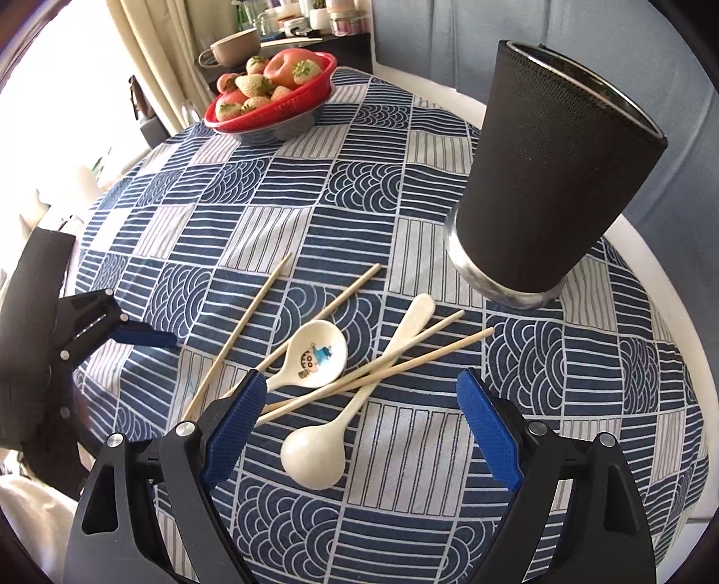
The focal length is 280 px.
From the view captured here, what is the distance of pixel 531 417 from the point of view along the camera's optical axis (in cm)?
15.2

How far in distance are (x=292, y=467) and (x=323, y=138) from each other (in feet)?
1.080

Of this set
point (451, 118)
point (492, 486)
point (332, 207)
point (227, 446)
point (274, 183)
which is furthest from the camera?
point (451, 118)

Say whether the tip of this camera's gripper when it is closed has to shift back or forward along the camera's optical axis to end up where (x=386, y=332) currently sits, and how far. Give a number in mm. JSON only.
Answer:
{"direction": "forward", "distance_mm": 59}

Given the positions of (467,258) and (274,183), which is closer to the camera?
(467,258)

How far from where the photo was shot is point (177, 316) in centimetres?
20.5

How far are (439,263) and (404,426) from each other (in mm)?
122

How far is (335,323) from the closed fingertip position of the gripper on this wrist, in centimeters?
6.8

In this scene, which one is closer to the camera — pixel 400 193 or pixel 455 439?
pixel 455 439

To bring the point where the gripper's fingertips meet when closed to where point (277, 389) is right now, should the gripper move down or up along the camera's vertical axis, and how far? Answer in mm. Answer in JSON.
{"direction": "down", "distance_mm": 25}

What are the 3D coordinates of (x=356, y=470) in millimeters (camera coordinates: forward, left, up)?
(150, 1, -108)

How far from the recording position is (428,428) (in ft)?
0.518

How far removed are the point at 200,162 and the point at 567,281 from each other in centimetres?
45.1

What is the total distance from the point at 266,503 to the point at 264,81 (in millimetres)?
390

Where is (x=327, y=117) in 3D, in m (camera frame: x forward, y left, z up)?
(0.318, 0.043, 0.246)

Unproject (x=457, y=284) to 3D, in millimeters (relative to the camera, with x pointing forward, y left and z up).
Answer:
(199, -74, 11)

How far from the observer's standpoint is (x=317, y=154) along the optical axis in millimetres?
278

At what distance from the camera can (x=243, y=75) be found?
0.782 ft

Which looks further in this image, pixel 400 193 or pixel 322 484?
pixel 400 193

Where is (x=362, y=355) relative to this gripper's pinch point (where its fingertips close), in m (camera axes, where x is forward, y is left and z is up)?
(0.053, -0.002, -0.001)

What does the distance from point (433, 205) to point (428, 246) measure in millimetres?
47

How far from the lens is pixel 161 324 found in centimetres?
20.2

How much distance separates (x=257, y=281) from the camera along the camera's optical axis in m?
0.212

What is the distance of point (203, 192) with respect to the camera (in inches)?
10.56

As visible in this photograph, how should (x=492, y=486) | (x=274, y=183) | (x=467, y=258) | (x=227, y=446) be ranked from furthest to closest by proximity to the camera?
(x=274, y=183), (x=467, y=258), (x=492, y=486), (x=227, y=446)

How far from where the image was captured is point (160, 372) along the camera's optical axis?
0.183 metres

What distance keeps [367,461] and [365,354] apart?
0.072 meters
